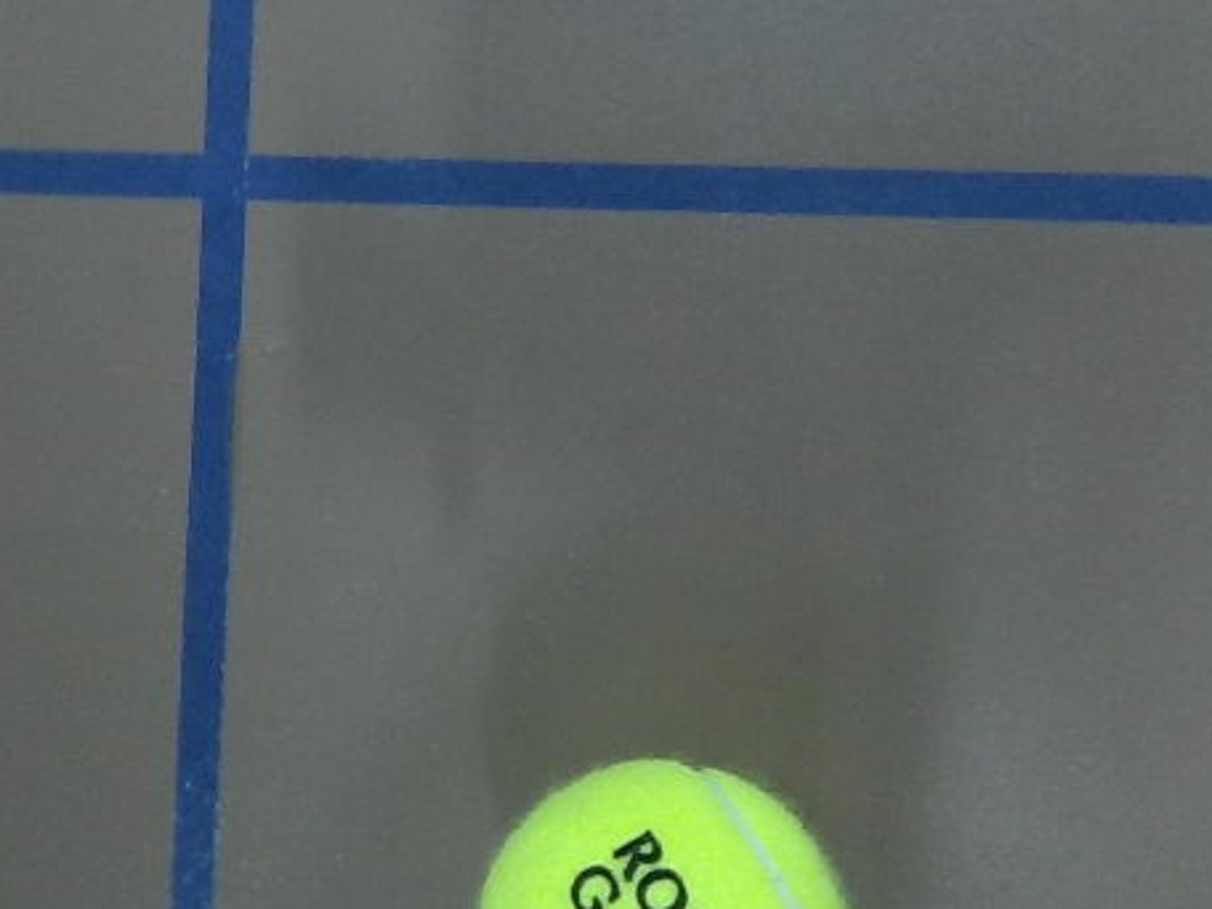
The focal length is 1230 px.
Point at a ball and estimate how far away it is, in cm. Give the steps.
Position in the image: (657, 878)
Endpoints: (487, 879), (835, 879)
Apparent span = 835 - 487 = 348 px
Physical span ~ 6.3 cm
Distance from the camera = focal length * physical span / apparent span = 1230 * 6.3 / 348 = 22.3 cm
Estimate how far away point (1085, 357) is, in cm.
25.4
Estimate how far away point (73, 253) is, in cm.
27.3
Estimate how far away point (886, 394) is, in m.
0.26
